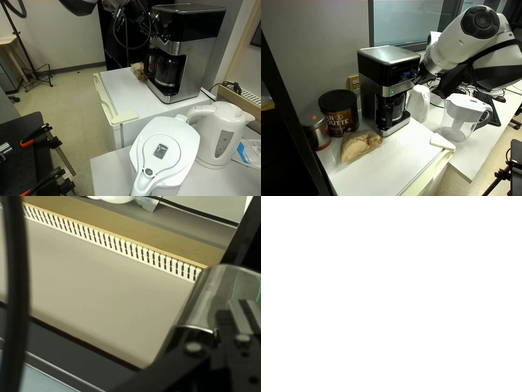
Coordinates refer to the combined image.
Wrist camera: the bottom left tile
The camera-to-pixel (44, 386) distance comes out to 67.1 cm.
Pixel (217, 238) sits 67.4 cm from the camera.
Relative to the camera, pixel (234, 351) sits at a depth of 11.8 cm.
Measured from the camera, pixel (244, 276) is 18.7 cm away.
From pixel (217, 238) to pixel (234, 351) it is 58.8 cm.
